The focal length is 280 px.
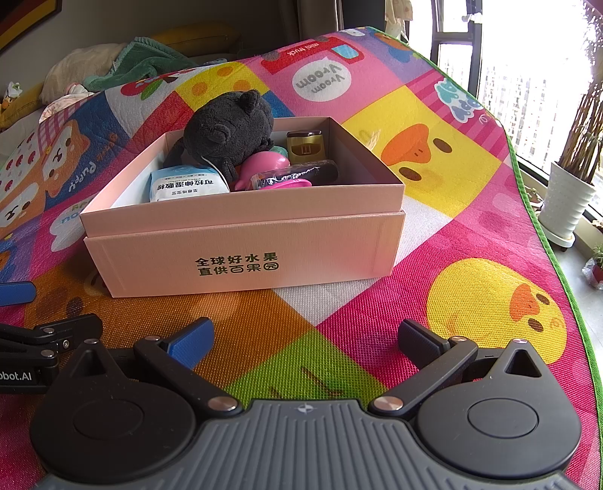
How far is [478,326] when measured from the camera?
0.154 m

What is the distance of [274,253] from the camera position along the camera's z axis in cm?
16.2

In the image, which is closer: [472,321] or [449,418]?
[449,418]

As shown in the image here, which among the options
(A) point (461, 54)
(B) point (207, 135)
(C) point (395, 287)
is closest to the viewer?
(C) point (395, 287)

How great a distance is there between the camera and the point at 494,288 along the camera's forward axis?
180 mm

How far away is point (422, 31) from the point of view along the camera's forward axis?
85.82 inches

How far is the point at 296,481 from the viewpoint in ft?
0.110

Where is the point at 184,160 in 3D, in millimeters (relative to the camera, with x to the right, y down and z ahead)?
(-115, -89, 240)

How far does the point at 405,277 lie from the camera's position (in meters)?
0.191

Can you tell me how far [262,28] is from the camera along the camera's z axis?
73.9 cm

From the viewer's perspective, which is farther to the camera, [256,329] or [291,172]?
[291,172]

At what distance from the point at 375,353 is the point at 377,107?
0.342m

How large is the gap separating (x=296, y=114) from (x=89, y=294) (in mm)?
314

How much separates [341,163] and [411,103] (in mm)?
217

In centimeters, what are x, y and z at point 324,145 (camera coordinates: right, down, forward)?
(2.2, -12.0, 29.3)

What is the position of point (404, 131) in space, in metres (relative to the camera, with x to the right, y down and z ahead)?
(0.141, -0.174, 0.355)

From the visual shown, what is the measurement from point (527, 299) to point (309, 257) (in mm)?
177

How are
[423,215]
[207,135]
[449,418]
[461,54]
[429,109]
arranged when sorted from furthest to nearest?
[461,54] → [429,109] → [423,215] → [207,135] → [449,418]

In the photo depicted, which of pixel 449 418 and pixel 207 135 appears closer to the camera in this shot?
pixel 449 418

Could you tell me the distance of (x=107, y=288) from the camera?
0.160 meters

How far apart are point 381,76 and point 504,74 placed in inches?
91.66

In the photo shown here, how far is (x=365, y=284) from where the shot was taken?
0.185 m

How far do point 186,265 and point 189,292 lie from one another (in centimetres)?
2.2
